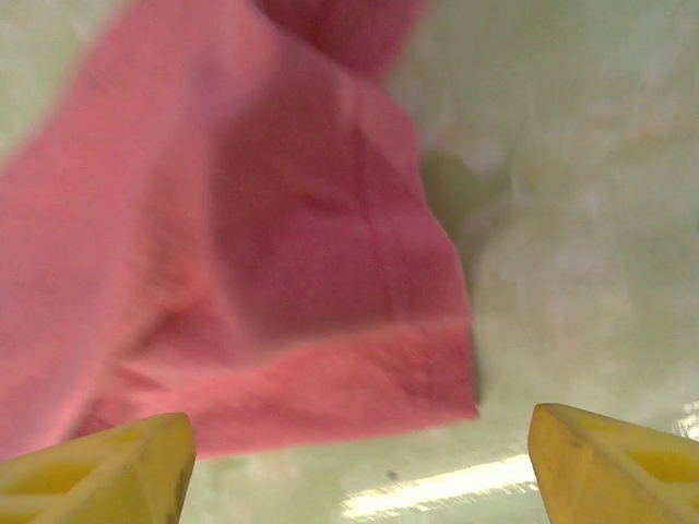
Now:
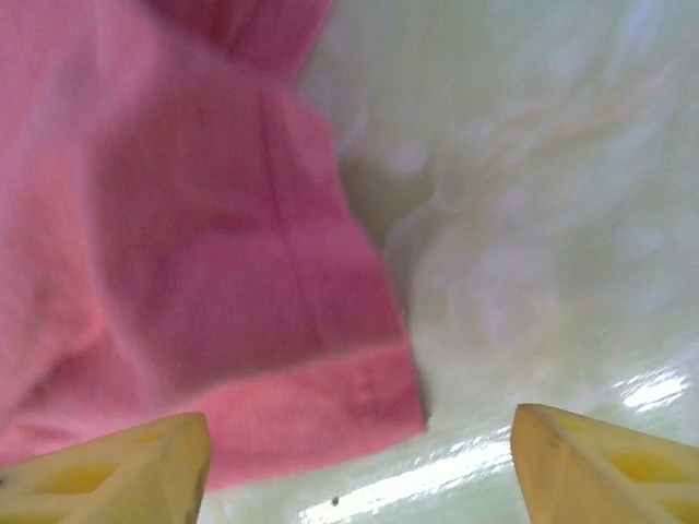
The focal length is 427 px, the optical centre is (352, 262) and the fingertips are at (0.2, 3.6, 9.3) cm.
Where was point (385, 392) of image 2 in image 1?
[442, 374]
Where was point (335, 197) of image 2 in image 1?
[415, 186]
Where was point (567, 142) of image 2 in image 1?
[649, 144]
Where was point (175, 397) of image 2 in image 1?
[259, 354]
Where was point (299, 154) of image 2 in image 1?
[385, 146]
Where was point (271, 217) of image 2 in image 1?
[357, 201]
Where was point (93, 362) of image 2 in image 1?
[192, 320]
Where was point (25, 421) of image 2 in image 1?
[128, 368]
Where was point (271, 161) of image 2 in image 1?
[360, 151]
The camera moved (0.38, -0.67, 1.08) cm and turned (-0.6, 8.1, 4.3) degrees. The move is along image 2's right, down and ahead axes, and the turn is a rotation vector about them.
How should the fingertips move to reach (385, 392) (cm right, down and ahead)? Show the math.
Match in image 1: (442, 374)
Lens distortion: small
Without the rotation = (442, 374) rotated by (0.6, -8.1, -4.3) degrees = (388, 362)
Parallax in y = 362 - 392 = -30 px
Pixels from centre = 362 - 262 = 100 px
Depth = (focal length · move down - pixels from centre · move ahead) / parallax = (427 · (-0.67) - 100 · 1.08) / (-30) = (-286.09 - 108) / (-30) = -394.09 / (-30) = 13.1 cm
Right of the camera = (x - centre x) · depth / focal length = (385 - 352) · 13.1 / 427 = 1.0 cm
Down from the camera = (y - centre y) · depth / focal length = (392 - 262) · 13.1 / 427 = 4.0 cm
Offset = (right, down, depth) - fingertips = (1.0, 4.0, 13.1) - (0.2, 3.6, 9.3) = (0.8, 0.4, 3.8) cm
Is that point where the fingertips would close? no
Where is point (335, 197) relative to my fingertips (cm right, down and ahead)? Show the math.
Match in image 1: (415, 186)
Lens distortion: small
Without the rotation = (415, 186) rotated by (0.6, -8.1, -4.3) degrees = (348, 180)
Parallax in y = 180 - 197 = -17 px
Pixels from centre = 180 - 262 = -82 px
Depth = (focal length · move down - pixels from centre · move ahead) / parallax = (427 · (-0.67) - (-82) · 1.08) / (-17) = (-286.09 - (-88.56)) / (-17) = -197.53 / (-17) = 11.6 cm
Right of the camera = (x - centre x) · depth / focal length = (335 - 352) · 11.6 / 427 = -0.5 cm
Down from the camera = (y - centre y) · depth / focal length = (197 - 262) · 11.6 / 427 = -1.8 cm
Offset = (right, down, depth) - fingertips = (-0.5, -1.8, 11.6) - (0.2, 3.6, 9.3) = (-0.7, -5.4, 2.3) cm
Is that point where the fingertips would close? no
